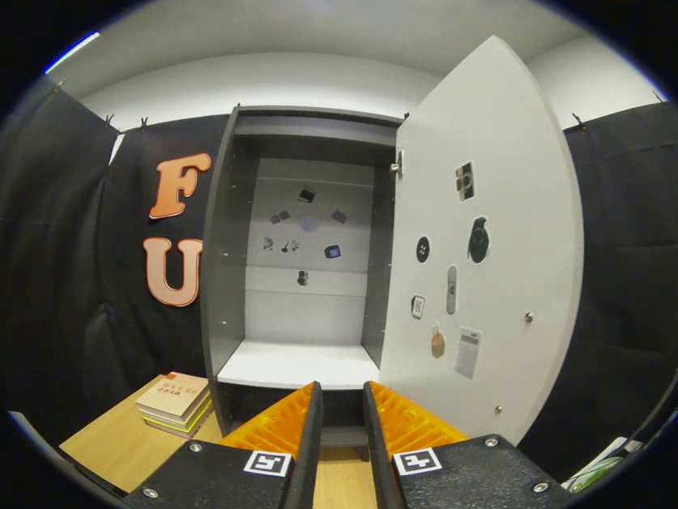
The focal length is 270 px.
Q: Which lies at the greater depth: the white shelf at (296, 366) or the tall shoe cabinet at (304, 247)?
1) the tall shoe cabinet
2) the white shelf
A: 1) the tall shoe cabinet
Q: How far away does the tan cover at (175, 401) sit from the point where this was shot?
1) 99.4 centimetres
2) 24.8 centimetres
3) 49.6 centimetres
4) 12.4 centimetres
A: 3) 49.6 centimetres
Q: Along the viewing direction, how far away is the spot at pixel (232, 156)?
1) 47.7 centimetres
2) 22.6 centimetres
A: 1) 47.7 centimetres
